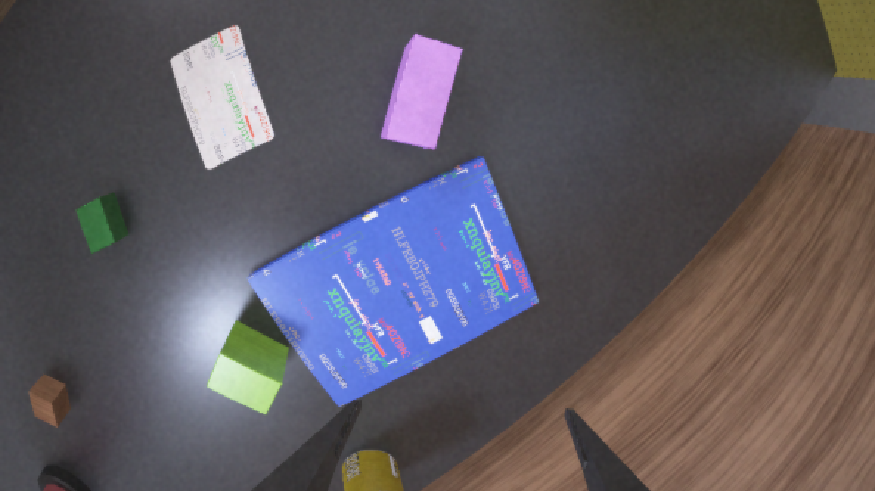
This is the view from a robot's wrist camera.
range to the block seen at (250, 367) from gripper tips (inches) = 5.8
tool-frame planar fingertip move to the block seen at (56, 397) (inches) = left 14.5; down 2.4
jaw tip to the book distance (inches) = 5.0
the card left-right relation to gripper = left
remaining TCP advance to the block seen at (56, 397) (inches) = 0.3
